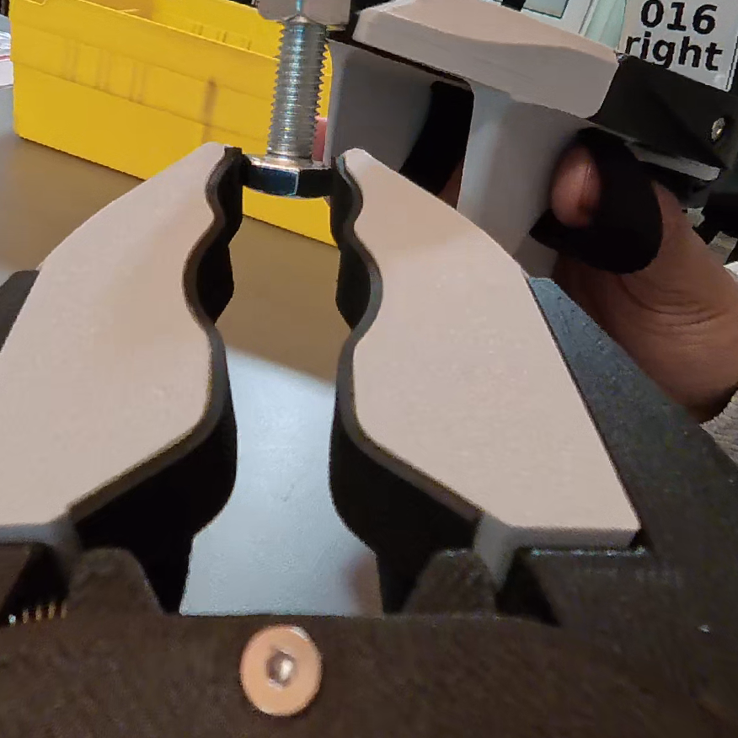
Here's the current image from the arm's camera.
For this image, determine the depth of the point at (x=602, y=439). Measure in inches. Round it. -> 3 inches.
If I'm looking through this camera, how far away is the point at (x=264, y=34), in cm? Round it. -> 52 centimeters.
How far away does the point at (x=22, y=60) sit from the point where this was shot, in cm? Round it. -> 37 centimeters.
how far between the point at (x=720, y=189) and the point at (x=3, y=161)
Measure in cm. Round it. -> 197 centimeters.
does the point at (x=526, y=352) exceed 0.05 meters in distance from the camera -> Yep.
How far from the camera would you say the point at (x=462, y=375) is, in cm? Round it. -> 8 centimeters.
